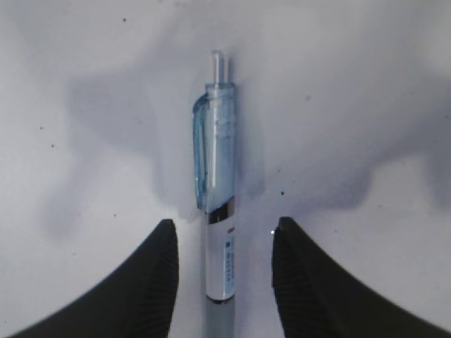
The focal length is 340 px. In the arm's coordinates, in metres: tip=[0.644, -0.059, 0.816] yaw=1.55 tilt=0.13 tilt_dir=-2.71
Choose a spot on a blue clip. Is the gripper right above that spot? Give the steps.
Blue clip: pixel (199, 155)
Where the gripper would land: (224, 216)
Gap right in the picture ~ -0.009 m
Gap up in the picture ~ 0.022 m
Picture right, in the arm's axes = (cos(yaw), sin(yaw)) = (cos(1.55), sin(1.55)) = (0.021, 1.000)
Picture up, in the arm's axes = (-sin(yaw), cos(yaw)) = (-1.000, 0.021)
Move = gap right * picture right + gap up * picture up = -0.009 * (0.021, 1.000) + 0.022 * (-1.000, 0.021) = (-0.022, -0.009) m
Goal = tip + move = (0.644, -0.059) + (-0.022, -0.009) = (0.622, -0.068) m
Distance to move = sqrt((-0.022)**2 + (-0.009)**2) = 0.024 m
Lined up (within 0.02 m)? 0.024 >= 0.02, so no
